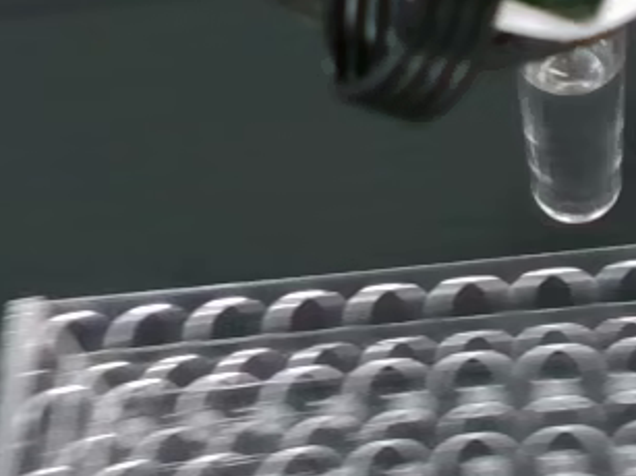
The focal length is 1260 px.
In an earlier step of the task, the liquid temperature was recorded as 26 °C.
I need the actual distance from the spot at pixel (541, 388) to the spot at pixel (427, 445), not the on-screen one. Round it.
4 cm
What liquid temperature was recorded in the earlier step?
It was 26 °C.
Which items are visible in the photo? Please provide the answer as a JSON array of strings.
["clear tube", "transparent rack with round holes", "dark ribbed gripper part", "dark surface"]
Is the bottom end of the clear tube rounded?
Yes, it is rounded.
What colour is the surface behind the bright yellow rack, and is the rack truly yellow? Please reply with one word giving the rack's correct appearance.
Transparent
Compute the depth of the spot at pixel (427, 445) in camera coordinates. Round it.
41 cm
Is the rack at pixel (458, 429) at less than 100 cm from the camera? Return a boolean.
True
